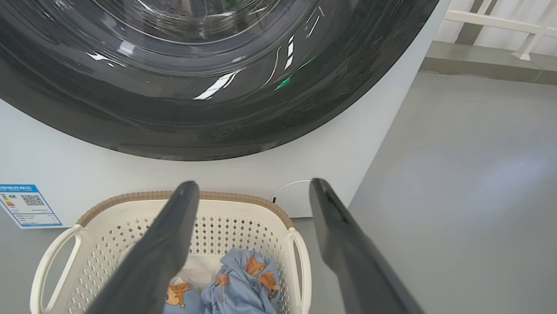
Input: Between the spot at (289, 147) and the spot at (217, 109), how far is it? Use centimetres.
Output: About 13.9cm.
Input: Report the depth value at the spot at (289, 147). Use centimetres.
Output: About 40.3cm from the camera.
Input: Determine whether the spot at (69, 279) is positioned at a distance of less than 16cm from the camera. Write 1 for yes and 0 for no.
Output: 0
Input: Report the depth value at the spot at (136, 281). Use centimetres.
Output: Maybe 6.5cm.
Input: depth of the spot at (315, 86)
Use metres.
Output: The spot at (315, 86) sits about 0.291m away.
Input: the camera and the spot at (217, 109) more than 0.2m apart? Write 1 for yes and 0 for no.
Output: 1
